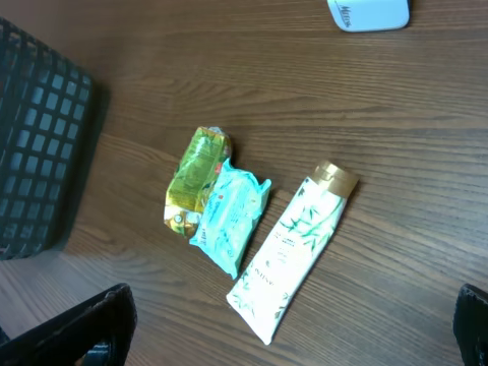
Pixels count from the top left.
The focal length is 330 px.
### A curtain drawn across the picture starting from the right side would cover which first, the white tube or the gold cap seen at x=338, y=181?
the gold cap

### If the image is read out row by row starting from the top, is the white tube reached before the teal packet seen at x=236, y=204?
no

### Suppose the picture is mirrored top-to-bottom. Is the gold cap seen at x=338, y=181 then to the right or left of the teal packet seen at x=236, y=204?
right

